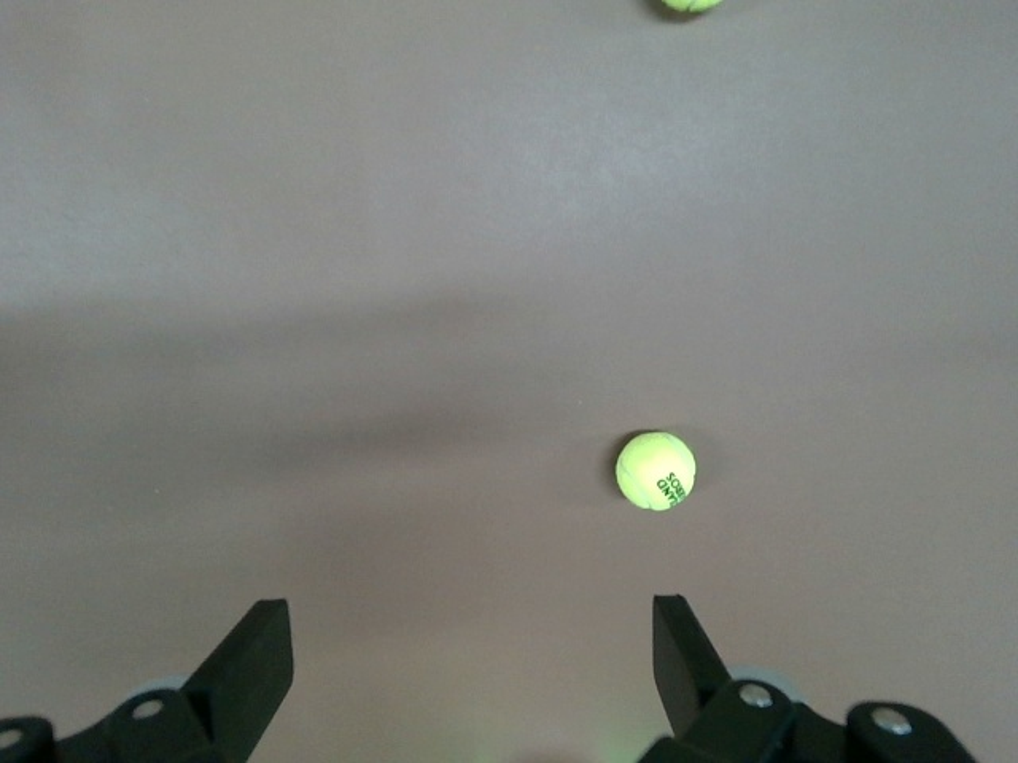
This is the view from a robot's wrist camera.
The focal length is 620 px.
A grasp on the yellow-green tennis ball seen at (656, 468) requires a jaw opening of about 6.6 centimeters.
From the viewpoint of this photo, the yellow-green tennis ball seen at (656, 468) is 52.1 centimeters away.
